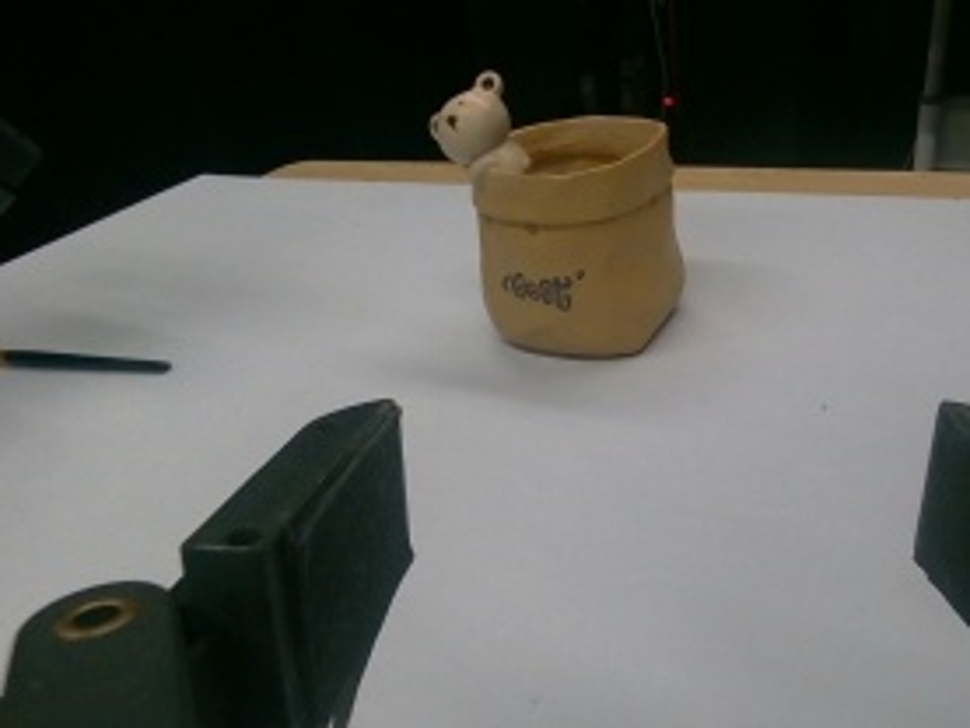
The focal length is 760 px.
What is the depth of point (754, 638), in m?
0.19
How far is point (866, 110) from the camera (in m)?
1.57
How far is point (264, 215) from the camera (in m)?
0.53
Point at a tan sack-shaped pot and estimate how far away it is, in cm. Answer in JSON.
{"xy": [579, 253], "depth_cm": 27.7}
